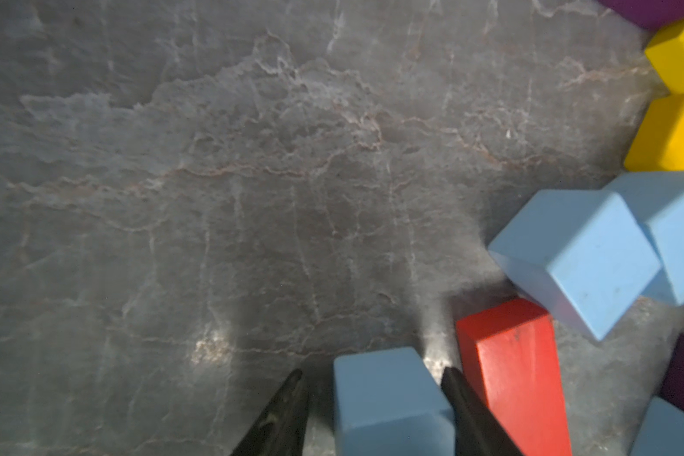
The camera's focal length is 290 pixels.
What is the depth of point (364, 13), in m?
0.092
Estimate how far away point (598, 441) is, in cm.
12.6
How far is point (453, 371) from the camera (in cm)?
8.6
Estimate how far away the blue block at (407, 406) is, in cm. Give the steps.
Physical size ~ 2.9 cm
Opposite edges: (336, 408), (450, 405)
Size in the image = sqrt((450 - 336)**2 + (408 - 405)**2) = 114 px
Depth = focal length * physical size / size in the image = 290 * 2.9 / 114 = 7.4 cm
